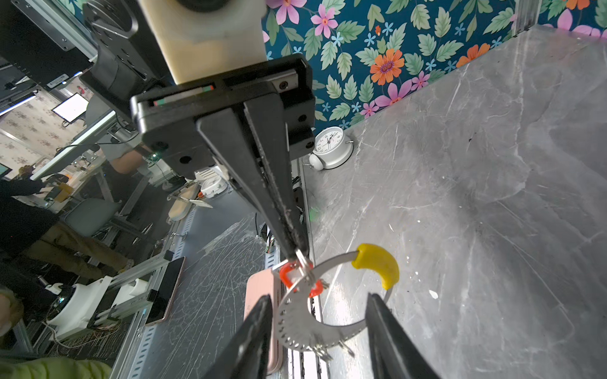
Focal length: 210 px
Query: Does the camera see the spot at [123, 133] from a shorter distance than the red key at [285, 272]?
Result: No
